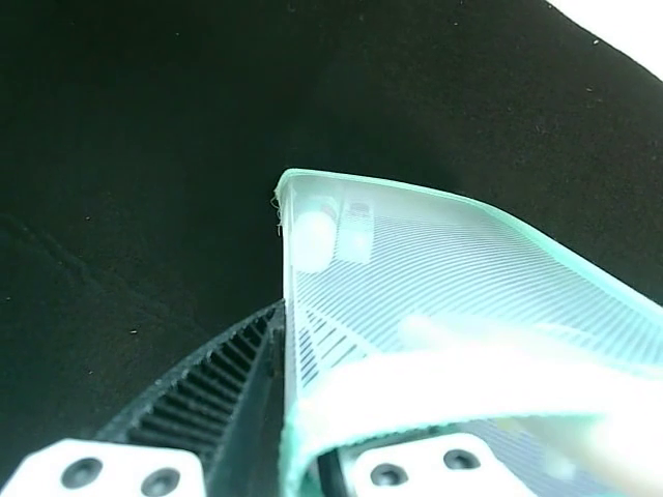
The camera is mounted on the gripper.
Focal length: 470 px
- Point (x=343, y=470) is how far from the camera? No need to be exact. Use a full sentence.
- From where the picture was taken, point (x=343, y=470) is about 74 mm away.
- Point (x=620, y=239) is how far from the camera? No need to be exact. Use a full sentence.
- From where the picture was taken, point (x=620, y=239) is about 269 mm away.
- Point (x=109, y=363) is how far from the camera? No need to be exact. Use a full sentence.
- From where the picture was taken, point (x=109, y=363) is about 240 mm away.
